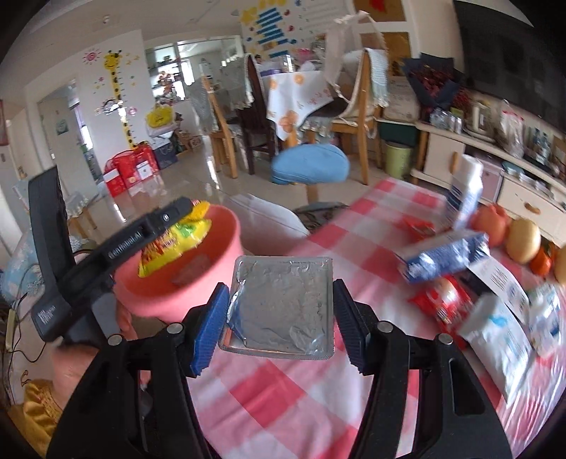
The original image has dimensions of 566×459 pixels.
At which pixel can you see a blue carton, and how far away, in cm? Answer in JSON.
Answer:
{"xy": [449, 254], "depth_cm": 20.1}

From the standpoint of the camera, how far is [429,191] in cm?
41.5

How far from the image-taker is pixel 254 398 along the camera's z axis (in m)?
0.167

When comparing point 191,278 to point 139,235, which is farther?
point 191,278

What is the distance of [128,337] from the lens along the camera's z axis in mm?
124

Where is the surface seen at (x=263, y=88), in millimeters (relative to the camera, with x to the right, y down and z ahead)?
(-98, -869, 1119)

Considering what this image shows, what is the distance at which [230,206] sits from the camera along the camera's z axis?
1.583ft

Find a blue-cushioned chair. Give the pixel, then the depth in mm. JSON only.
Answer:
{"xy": [311, 164], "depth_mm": 684}

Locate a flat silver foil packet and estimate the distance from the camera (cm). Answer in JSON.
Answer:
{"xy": [283, 300], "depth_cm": 11.0}

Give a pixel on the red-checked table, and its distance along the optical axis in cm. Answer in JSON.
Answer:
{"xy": [290, 388], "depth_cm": 17.2}

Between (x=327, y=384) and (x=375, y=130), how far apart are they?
5.233ft

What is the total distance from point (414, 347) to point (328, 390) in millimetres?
149

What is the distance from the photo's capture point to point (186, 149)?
3.044 m

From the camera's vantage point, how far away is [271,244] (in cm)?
41.0

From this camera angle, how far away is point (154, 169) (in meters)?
2.517

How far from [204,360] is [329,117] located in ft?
4.780

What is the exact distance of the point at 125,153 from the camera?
222.4cm

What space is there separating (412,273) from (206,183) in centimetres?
193.7

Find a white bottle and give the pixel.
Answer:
[465,191]

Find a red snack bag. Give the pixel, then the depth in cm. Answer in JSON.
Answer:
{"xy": [446, 297], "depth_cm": 19.0}

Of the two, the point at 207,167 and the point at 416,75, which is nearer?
the point at 416,75

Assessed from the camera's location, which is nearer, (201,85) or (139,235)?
(139,235)

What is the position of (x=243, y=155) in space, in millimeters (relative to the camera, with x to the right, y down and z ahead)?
(-328, -672, 1847)
